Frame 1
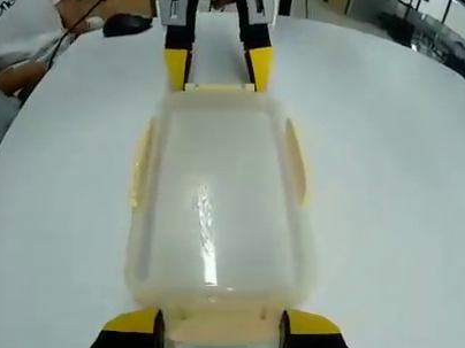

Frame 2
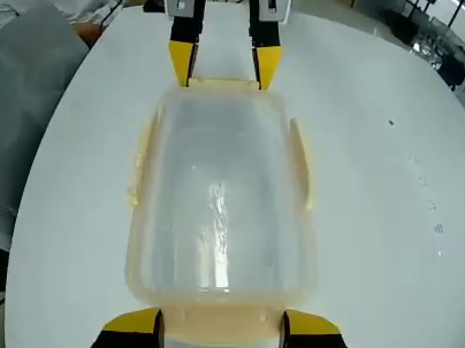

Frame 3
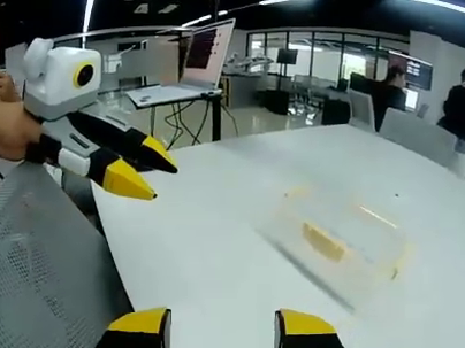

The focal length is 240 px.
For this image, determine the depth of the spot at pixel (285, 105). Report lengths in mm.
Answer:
Approx. 4929 mm
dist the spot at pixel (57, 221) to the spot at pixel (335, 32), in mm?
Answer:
Approx. 6377 mm
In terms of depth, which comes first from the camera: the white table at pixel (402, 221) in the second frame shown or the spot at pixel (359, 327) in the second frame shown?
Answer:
The spot at pixel (359, 327) in the second frame shown
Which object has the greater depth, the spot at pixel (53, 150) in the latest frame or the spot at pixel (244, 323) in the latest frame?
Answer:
The spot at pixel (244, 323) in the latest frame
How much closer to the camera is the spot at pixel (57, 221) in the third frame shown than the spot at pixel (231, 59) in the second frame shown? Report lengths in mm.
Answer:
183 mm
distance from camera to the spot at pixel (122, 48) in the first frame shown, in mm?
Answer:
Approx. 314 mm
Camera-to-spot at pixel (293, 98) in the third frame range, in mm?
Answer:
Approx. 5191 mm
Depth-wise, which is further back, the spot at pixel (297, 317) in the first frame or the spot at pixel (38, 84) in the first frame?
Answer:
The spot at pixel (38, 84) in the first frame
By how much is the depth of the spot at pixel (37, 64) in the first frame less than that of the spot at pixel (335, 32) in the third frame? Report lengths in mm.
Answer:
4371 mm
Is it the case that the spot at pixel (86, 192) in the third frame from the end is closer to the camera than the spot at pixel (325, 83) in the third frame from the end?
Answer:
Yes
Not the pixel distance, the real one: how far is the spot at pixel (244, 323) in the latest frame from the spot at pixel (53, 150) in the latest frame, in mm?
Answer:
Approx. 250 mm
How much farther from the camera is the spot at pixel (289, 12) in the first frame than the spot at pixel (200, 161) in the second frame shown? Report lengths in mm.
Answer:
397 mm
